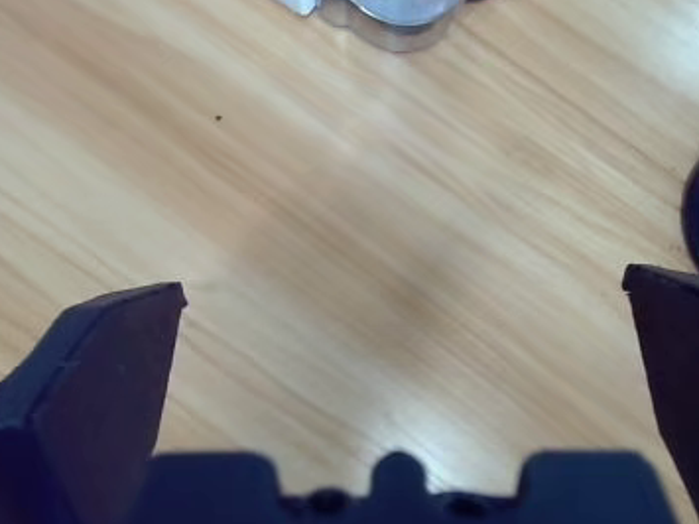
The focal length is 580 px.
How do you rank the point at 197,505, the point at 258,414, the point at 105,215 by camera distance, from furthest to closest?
the point at 105,215 > the point at 258,414 > the point at 197,505

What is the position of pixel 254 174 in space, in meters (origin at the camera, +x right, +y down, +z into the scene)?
(-0.050, -0.047, 0.325)

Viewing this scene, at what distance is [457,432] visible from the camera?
0.971 ft

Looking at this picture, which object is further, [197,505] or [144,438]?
[144,438]

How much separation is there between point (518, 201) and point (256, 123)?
15.0cm

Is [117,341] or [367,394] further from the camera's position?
[367,394]

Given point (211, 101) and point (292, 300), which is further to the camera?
point (211, 101)

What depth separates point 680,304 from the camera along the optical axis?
0.315 feet

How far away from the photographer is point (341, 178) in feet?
1.066

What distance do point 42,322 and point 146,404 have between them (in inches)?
9.23

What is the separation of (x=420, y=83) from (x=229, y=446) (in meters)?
0.222

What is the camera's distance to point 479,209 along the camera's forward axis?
32.2 centimetres

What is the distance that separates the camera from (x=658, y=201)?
32.3 cm

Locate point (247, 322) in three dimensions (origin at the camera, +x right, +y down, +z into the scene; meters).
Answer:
(-0.053, 0.032, 0.308)

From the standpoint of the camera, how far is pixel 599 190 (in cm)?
32.5

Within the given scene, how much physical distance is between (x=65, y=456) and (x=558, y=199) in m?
0.295

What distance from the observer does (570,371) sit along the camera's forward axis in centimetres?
30.3

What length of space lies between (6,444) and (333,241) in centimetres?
25.0

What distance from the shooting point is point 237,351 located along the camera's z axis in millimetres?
305

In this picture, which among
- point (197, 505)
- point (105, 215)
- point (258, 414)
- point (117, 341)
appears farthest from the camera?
point (105, 215)

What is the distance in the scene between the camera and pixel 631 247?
31.8 cm

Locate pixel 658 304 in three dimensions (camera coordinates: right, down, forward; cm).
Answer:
(5.7, 0.8, 10.3)

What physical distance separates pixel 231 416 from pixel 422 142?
17.9 cm
